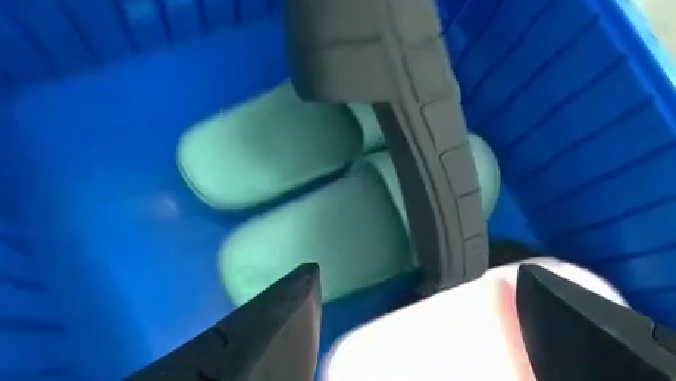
How much extra distance from the camera does the spot at (x=131, y=211) have compared with the spot at (x=435, y=119)? Roughly is fine.
Answer:
20 centimeters
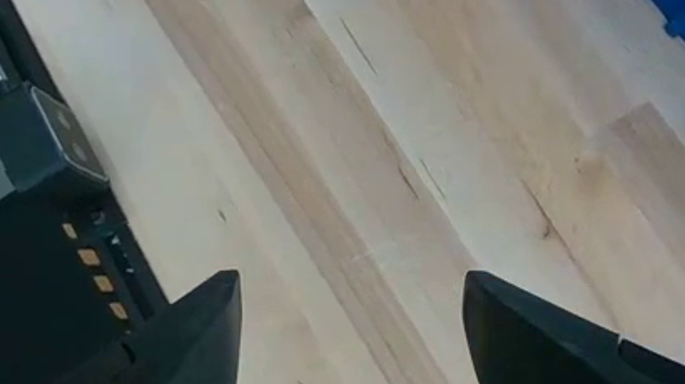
How much extra distance from the camera does the spot at (x=301, y=80) have compared with the spot at (x=517, y=333)? Roughly is fine.
Answer:
21 centimeters
